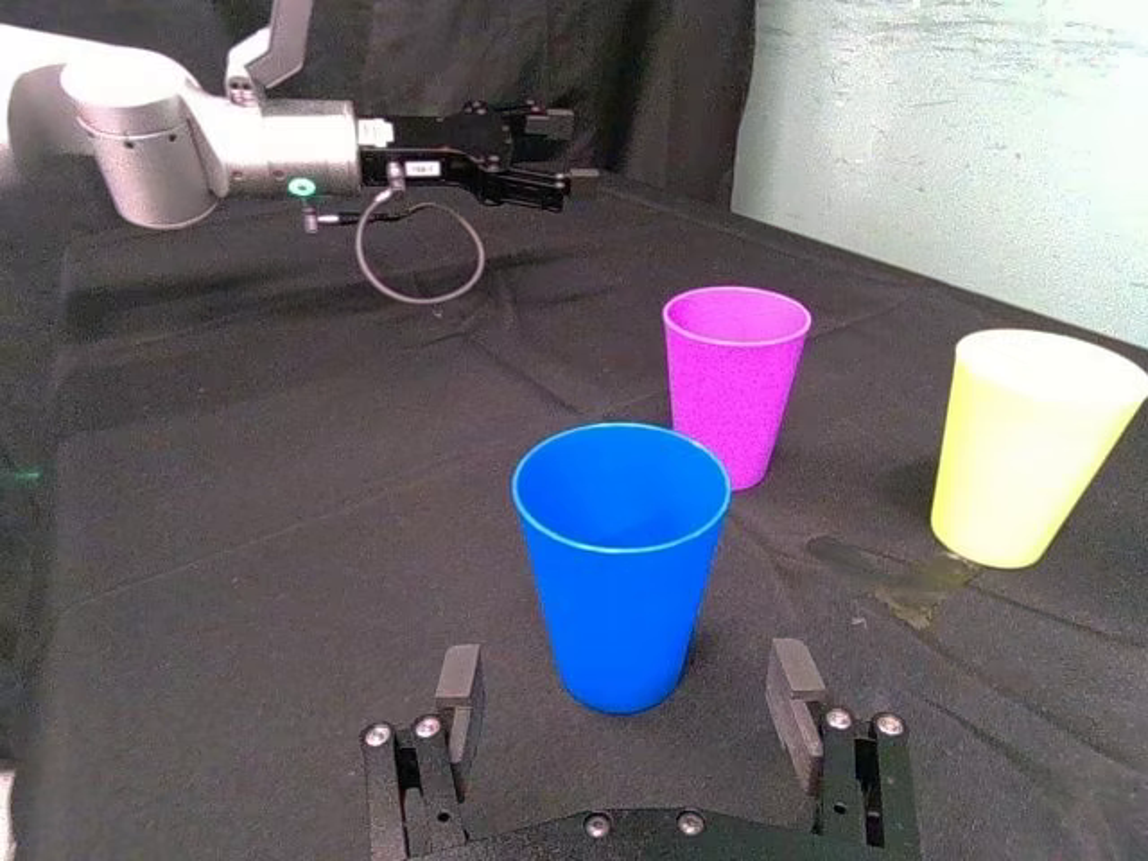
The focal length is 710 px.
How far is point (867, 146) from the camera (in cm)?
86.9
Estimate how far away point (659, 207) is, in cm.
74.4
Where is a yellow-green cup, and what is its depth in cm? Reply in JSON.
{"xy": [1043, 402], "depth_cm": 23.9}
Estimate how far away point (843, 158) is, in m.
0.90
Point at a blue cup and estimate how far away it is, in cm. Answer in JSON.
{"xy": [623, 503], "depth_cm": 24.7}
